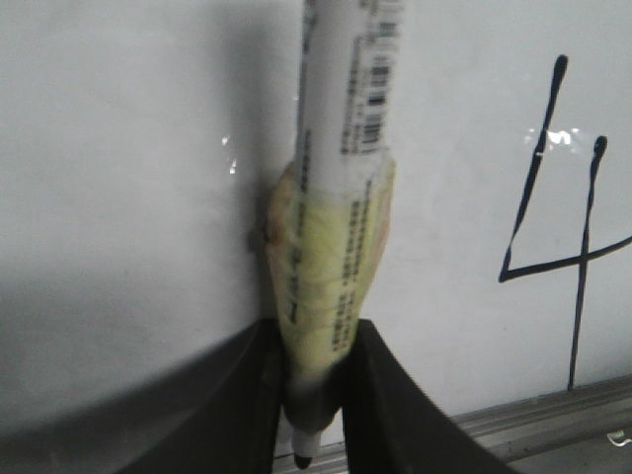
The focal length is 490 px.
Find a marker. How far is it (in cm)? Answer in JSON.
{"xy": [330, 204], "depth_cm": 8.6}
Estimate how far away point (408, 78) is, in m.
0.113
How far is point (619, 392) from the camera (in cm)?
17.8
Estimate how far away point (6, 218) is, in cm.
9.6
